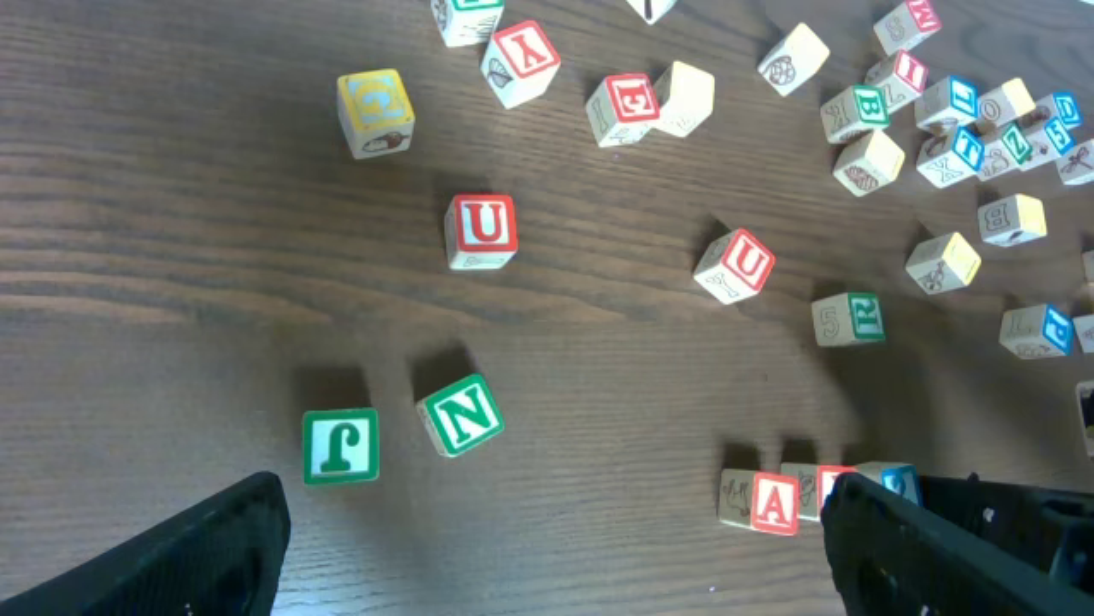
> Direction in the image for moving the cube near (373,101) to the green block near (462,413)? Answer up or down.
down
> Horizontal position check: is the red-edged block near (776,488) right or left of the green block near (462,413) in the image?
right
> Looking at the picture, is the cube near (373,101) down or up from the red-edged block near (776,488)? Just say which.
up
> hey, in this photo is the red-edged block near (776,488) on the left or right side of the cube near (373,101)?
right
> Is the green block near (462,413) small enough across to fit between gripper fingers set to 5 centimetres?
Yep
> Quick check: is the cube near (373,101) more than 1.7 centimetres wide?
Yep
